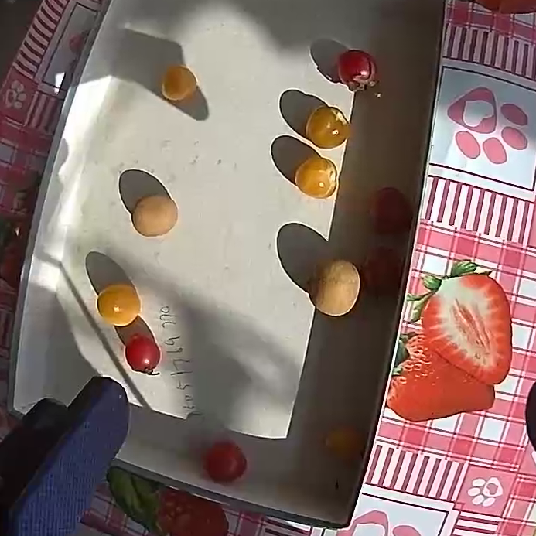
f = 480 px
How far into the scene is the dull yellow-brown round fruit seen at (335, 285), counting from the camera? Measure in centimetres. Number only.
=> 22.4
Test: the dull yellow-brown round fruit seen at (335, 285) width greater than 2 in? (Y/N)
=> N.
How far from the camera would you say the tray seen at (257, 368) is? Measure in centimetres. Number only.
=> 24.7
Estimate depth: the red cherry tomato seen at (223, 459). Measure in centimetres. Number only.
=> 22.9
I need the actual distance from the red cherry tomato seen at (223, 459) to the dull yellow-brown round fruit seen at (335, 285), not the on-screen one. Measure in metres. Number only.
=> 0.111
